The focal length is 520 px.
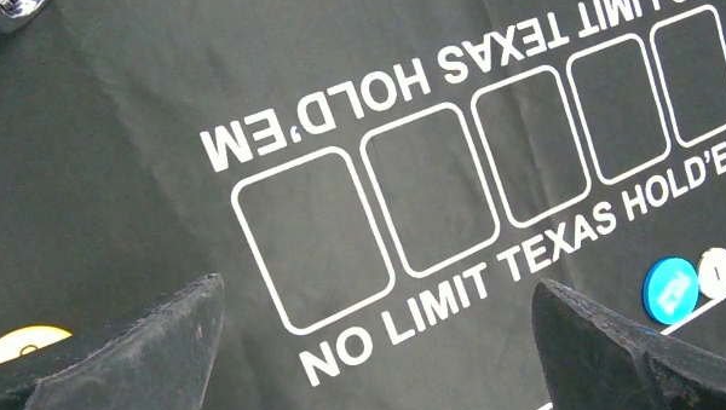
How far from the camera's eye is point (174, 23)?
0.277m

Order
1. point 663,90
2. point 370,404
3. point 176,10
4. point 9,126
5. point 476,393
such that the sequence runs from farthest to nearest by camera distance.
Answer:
point 663,90
point 476,393
point 370,404
point 176,10
point 9,126

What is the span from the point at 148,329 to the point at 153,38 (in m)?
0.213

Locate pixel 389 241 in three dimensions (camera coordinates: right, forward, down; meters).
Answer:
(0.016, 0.314, 0.022)

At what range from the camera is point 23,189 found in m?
0.258

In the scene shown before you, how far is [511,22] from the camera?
1.105 feet

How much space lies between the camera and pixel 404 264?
1.042ft

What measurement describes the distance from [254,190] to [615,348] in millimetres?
226

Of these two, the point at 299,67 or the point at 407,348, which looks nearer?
the point at 299,67

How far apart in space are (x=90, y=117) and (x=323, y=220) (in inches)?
5.11

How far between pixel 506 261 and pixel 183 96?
21.8 centimetres

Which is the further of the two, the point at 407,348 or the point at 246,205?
the point at 407,348

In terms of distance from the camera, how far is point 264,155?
0.292 meters

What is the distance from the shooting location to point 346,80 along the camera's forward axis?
1.001 ft

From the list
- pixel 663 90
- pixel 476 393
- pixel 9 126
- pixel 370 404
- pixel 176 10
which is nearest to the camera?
pixel 9 126

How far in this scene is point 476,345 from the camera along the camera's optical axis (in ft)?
1.092

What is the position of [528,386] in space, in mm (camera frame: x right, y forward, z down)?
(112, 345, 123)

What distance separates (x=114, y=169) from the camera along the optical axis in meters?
0.269

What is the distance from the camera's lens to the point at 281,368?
0.296 meters

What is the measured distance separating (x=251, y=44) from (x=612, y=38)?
0.248m

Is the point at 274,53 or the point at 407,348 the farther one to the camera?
the point at 407,348

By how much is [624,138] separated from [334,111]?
0.697ft

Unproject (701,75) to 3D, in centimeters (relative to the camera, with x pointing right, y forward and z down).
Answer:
(25.6, 38.7, -9.8)
